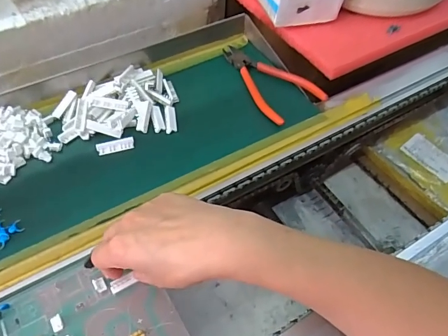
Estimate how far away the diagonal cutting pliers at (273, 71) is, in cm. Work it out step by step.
Opposite edges: (222, 48), (326, 101)
Real size across the line of sight ≈ 14.6 cm
Size in pixels = √((326 − 222)² + (101 − 48)²) = 117 px
Focal length ≈ 390 px
Depth = focal length × real size ÷ size in pixels = 390 × 14.6 ÷ 117 = 48.7 cm
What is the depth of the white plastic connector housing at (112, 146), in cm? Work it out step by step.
Opposite edges: (96, 150), (134, 142)
Real size across the line of sight ≈ 4.2 cm
Size in pixels = √((134 − 96)² + (150 − 142)²) = 39 px
Depth = focal length × real size ÷ size in pixels = 390 × 4.2 ÷ 39 = 42.0 cm
